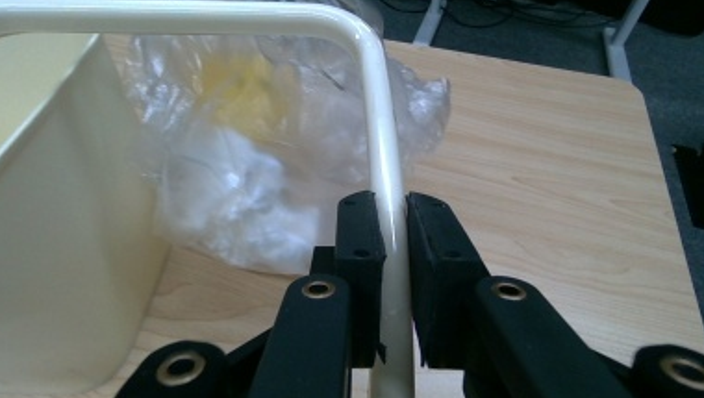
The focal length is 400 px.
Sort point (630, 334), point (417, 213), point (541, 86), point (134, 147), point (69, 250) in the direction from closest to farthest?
1. point (417, 213)
2. point (69, 250)
3. point (134, 147)
4. point (630, 334)
5. point (541, 86)

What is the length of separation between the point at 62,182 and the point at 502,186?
287mm

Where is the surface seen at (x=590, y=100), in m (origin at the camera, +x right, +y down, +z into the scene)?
(0.233, -0.096, 0.390)

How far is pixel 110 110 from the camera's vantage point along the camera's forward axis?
20.2 centimetres

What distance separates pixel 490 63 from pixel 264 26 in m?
0.331

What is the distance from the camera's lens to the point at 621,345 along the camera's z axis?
24.3 centimetres

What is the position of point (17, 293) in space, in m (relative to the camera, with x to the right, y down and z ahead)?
(-0.134, 0.038, 0.162)

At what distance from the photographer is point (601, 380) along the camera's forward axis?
5.0cm

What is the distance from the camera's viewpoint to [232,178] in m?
0.235

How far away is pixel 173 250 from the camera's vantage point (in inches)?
11.09

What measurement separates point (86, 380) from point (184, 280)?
0.244 feet

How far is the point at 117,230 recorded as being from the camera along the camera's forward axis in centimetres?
21.8

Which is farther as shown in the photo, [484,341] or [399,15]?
[399,15]

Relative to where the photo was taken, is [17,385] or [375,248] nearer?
[375,248]

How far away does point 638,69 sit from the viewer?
1.567 m

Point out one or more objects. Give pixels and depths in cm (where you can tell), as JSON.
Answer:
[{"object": "bin wall", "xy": [47, 217], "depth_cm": 16.6}, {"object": "bag", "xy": [241, 143]}]

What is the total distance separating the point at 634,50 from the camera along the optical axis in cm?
164.5

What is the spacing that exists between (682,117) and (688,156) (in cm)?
25.8
